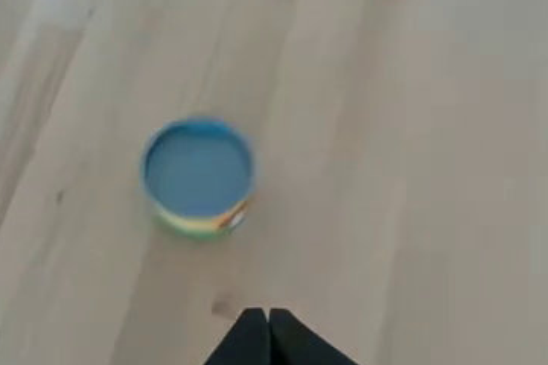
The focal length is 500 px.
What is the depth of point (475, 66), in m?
0.333
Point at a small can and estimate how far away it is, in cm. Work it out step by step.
Position in the image: (197, 165)
Opposite edges: (197, 117), (197, 238)
Span in pixels = 238 - 117 = 121 px
Actual span ~ 7.0 cm
Depth = focal length * actual span / span in pixels = 500 * 7.0 / 121 = 28.9 cm
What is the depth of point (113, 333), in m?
0.286
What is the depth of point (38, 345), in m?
0.286
